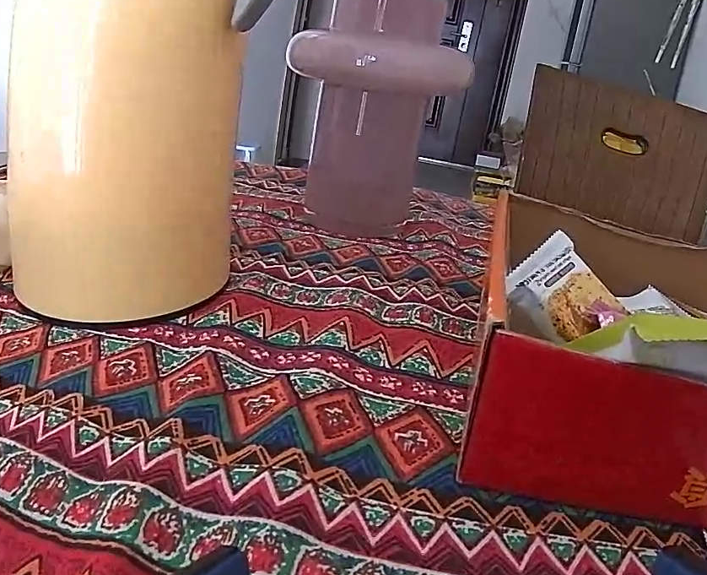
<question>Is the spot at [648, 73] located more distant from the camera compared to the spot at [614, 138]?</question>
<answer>yes</answer>
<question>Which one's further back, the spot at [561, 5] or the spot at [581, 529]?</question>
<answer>spot at [561, 5]</answer>
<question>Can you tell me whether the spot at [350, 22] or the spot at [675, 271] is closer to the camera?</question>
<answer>spot at [675, 271]</answer>
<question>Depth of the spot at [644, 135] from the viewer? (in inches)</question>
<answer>43.6</answer>
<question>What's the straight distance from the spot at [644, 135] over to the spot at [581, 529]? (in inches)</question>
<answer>42.6</answer>
